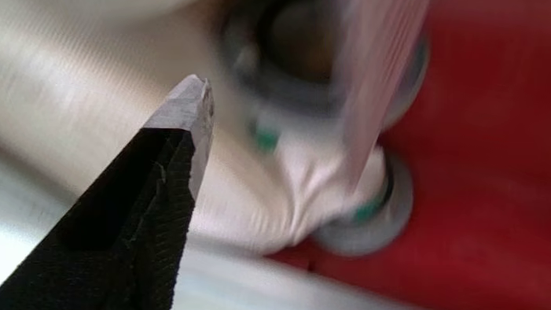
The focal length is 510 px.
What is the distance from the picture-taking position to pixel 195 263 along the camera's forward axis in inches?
17.36

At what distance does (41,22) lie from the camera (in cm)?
21.8

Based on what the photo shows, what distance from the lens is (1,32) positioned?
0.22 meters

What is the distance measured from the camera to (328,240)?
452 mm

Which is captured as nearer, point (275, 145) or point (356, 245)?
point (275, 145)

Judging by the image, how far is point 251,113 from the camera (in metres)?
0.26

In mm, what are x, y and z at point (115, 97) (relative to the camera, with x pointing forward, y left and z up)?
(239, 70, 26)

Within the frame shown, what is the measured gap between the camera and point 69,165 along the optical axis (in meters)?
0.34

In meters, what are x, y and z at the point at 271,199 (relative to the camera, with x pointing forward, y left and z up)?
(0.327, 0.001, -0.027)

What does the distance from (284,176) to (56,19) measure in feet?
0.49

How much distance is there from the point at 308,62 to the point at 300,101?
0.02 meters

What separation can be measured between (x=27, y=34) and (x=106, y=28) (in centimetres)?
2.9

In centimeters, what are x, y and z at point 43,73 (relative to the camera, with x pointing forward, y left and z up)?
(23.1, 9.7, 3.5)

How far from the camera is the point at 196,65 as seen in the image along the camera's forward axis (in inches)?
9.77

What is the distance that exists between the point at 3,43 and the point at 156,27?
0.06 meters

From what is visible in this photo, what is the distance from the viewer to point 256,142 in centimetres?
28.6

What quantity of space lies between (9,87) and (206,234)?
207 mm

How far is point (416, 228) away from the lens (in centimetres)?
45.1

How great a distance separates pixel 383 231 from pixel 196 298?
165 mm
